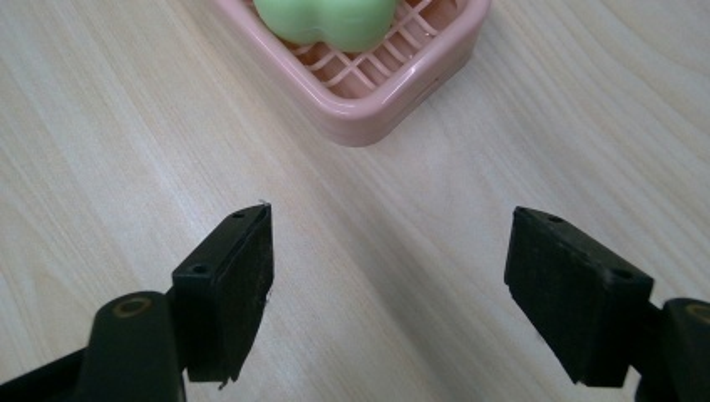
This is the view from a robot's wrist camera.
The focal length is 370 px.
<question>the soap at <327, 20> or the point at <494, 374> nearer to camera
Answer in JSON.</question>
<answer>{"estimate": "soap at <327, 20>"}</answer>
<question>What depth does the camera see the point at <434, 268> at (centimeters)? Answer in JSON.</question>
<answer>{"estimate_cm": 15.9}</answer>
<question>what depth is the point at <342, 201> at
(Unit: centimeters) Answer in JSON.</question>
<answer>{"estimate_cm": 16.3}</answer>
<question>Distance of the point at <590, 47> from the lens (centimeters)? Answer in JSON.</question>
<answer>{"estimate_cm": 16.7}</answer>
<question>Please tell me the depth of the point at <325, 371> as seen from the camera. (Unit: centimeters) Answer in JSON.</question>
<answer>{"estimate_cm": 15.7}</answer>
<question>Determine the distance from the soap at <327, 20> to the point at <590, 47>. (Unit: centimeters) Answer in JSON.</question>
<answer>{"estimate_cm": 12.5}</answer>
